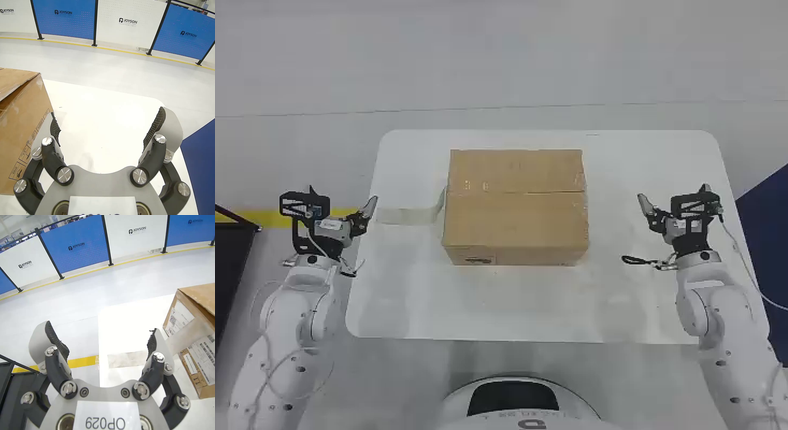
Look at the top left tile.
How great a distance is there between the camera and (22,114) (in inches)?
8.27

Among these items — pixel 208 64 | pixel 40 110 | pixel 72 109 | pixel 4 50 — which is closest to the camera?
pixel 40 110

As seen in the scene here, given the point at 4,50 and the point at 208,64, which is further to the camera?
the point at 208,64

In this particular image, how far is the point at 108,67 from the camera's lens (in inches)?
75.24

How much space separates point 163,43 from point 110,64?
157.5cm

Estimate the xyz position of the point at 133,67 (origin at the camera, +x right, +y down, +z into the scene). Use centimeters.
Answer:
(49.4, -81.5, 208.0)

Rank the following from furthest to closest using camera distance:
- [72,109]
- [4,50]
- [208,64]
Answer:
[208,64]
[4,50]
[72,109]

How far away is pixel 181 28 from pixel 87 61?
230.0cm

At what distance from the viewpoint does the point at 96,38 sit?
97.24 inches

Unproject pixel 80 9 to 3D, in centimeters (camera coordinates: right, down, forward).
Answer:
(-59.2, -209.6, 206.4)

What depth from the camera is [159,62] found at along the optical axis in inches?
96.58

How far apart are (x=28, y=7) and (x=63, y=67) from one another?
1.89 meters

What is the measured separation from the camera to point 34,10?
2.07 m

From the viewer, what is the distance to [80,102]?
41.5cm

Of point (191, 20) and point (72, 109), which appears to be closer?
point (72, 109)

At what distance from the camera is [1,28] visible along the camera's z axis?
2338 millimetres

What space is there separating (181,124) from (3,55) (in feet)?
10.33

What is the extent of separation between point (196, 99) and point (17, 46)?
366.9cm

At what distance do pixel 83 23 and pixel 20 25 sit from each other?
1.58 m

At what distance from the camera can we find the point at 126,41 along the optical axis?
2479 millimetres

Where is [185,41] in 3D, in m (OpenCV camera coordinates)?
(1.898, -1.602, 2.362)

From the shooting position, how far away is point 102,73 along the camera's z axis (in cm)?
176.4
